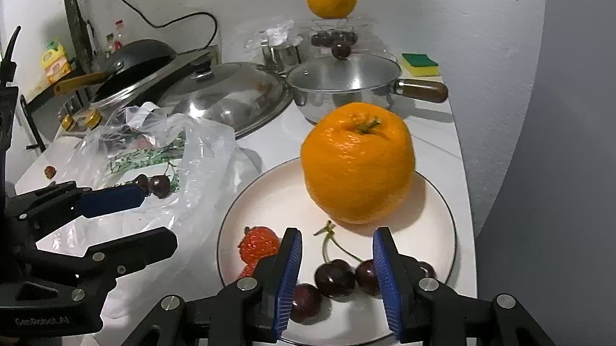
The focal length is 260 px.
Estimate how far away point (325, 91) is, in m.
0.313
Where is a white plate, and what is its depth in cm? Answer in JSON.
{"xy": [277, 201], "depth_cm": 24.8}
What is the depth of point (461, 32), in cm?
50.1
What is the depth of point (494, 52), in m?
0.503
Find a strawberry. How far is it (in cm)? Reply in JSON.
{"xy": [259, 243], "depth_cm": 18.1}
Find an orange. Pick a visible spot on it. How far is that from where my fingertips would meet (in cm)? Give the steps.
Where the fingertips would meet: at (339, 239), depth ≈ 12.9 cm
Orange: at (358, 155), depth ≈ 16.9 cm
Forward = object depth − fingertip depth = 16.9 − 12.9 = 4.0 cm
Right of the fingertips ≈ 1.2 cm
Down from the fingertips ≈ -4.4 cm
Straight-line distance = √(forward² + right² + down²) = √(4.0² + 1.2² + (-4.4)²) = 6.1 cm
